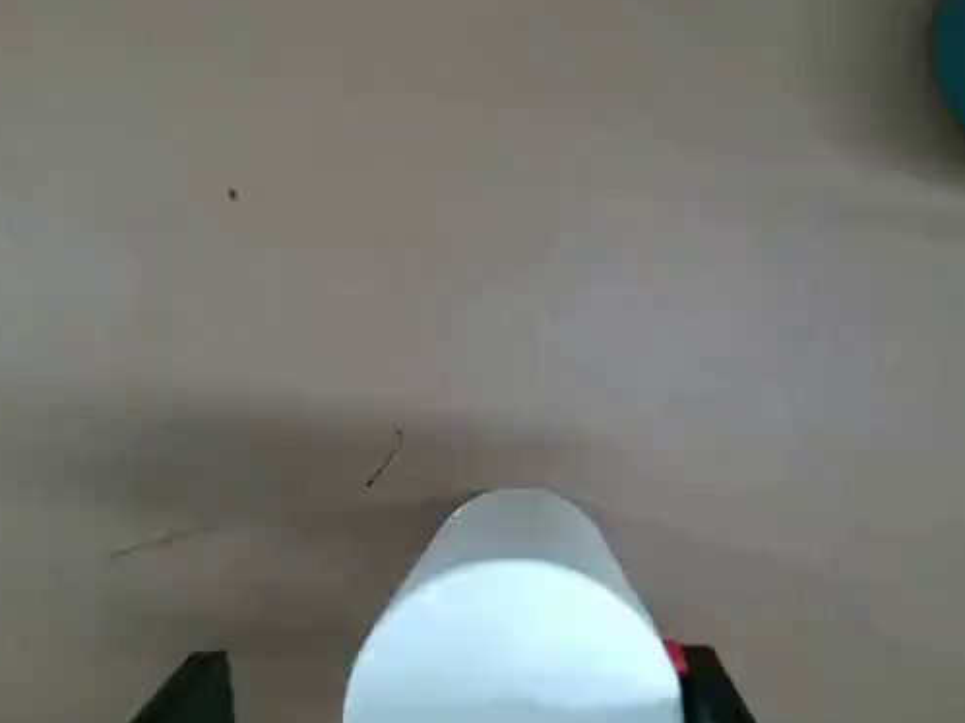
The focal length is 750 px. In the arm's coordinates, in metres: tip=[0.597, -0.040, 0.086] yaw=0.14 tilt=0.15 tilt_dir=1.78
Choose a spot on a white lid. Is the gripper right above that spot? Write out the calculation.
White lid: pixel (514, 689)
Spot straight below the gripper: (459, 653)
Gap right in the image ≈ 0.011 m
Gap up in the image ≈ 0.005 m (measured parallel to the ground, though from here the point appears below the landing spot)
Image right, in the arm's axes = (cos(yaw), sin(yaw)) = (cos(0.14), sin(0.14)) = (0.990, 0.140)
Image up, in the arm's axes = (-sin(yaw), cos(yaw)) = (-0.140, 0.990)
Move = gap right · image right + gap up · image up = 0.011 · (0.990, 0.140) + 0.005 · (-0.140, 0.990) = (0.010, 0.006) m
Goal = tip + move = (0.597, -0.040) + (0.010, 0.006) = (0.607, -0.034) m
Length of the move = √(0.010² + 0.006²) = 0.012 m
Lined up (within 0.02 m)? 0.012 < 0.02, so yes
